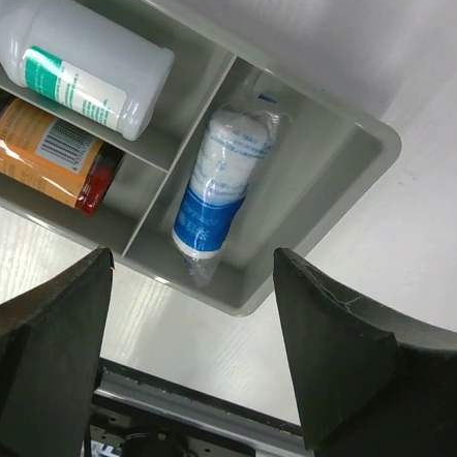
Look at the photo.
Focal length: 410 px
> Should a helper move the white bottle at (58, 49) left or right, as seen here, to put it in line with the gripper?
right
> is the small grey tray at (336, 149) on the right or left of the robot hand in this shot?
right
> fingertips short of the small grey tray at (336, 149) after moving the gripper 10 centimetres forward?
no
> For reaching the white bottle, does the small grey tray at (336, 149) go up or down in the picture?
up
